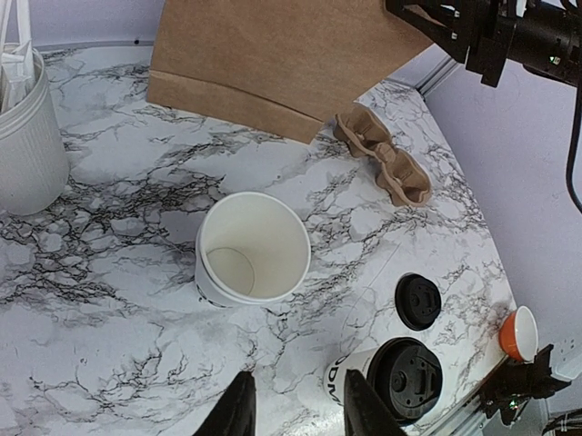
Operator: For avoiding the brown paper bag at pixel x=274, y=65, which lateral direction is correct for the gripper?
Robot: right
Operator: Could you check whether the gripper is right or left of the round black plastic lid at pixel x=419, y=303 in this image?
Robot: left
Operator: Which sideways move, left or right, gets the gripper away from the lidless white cup at pixel x=253, y=249?
Robot: right
Operator: To reach the round black plastic lid at pixel x=419, y=303, which vertical direction in the picture must the brown paper bag at pixel x=274, y=65 travel?
Robot: down
